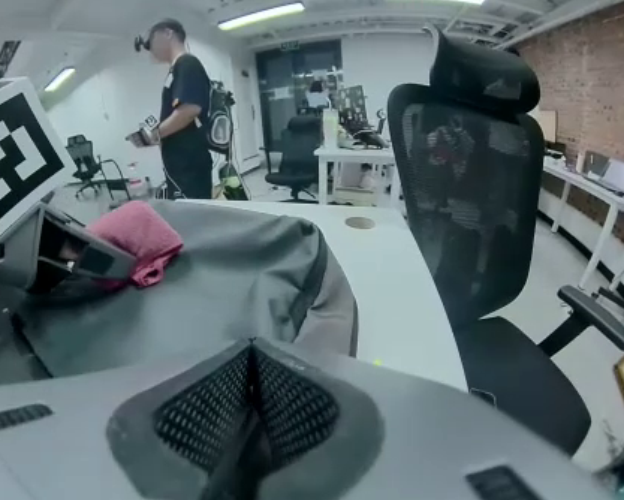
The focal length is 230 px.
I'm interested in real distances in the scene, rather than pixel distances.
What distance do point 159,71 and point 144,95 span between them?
17.73 inches

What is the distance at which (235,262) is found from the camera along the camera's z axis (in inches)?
8.48

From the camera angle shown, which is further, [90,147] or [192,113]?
[90,147]

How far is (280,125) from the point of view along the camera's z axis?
447.1 centimetres

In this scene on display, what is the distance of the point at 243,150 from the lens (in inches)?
156.98

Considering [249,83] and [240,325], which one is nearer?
[240,325]

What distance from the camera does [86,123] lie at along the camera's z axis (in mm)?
2500

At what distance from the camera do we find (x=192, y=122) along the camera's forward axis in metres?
0.911

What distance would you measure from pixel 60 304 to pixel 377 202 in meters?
2.933

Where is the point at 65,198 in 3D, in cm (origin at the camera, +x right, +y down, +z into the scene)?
(-455.7, -91.2, 257.4)

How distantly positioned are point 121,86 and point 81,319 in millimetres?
4230

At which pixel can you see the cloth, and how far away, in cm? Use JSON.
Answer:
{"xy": [136, 238], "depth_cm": 17.5}

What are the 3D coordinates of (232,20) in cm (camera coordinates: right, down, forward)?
(-82.1, -292.9, 192.8)

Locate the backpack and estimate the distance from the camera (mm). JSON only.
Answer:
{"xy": [225, 277], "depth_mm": 206}

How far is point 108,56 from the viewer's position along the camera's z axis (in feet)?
6.185

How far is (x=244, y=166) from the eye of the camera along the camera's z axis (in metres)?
4.148

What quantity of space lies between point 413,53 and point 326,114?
3760 mm

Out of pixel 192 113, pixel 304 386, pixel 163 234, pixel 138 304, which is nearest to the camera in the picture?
pixel 304 386

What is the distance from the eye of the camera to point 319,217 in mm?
463
